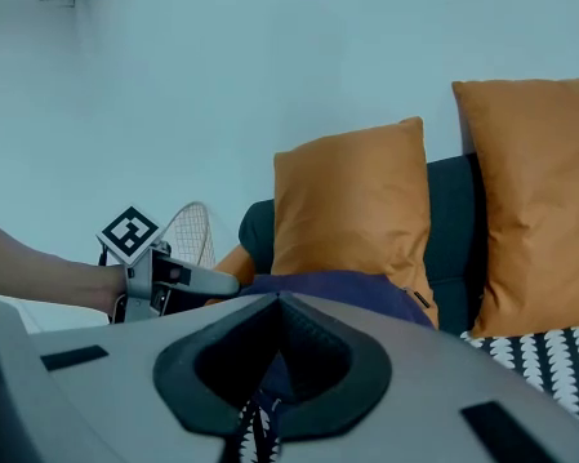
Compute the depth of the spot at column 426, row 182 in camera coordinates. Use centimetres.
approximately 33.6 centimetres

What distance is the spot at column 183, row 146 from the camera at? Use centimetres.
approximately 71.4 centimetres

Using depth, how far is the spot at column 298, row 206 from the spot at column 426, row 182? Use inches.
approximately 10.4 inches

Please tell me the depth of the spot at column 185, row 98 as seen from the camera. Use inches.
approximately 23.2 inches

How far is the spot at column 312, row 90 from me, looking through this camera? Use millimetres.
approximately 441 millimetres

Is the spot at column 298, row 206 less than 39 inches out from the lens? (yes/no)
yes

